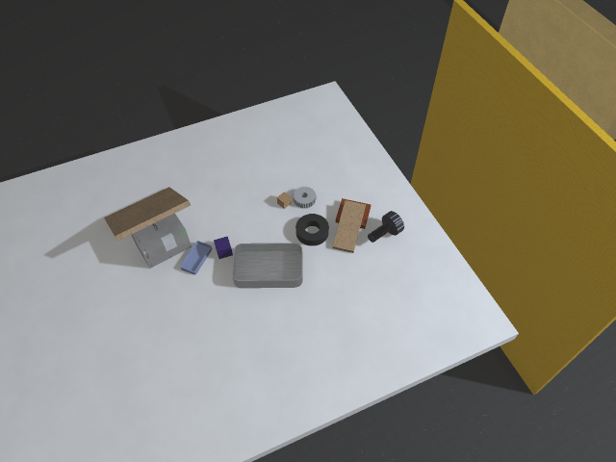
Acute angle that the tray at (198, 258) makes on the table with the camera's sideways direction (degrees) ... 66
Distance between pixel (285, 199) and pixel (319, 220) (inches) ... 3.5
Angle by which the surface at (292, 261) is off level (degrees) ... 0
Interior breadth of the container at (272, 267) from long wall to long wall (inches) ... 3.2
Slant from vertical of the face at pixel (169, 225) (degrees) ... 90
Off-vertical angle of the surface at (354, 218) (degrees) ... 80
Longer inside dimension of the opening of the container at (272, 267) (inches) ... 5.2
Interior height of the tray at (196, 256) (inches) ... 0.3
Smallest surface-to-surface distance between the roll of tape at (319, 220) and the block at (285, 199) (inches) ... 2.0
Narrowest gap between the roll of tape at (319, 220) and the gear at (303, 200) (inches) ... 1.1
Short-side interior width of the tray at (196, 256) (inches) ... 1.2
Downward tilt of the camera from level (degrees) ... 55
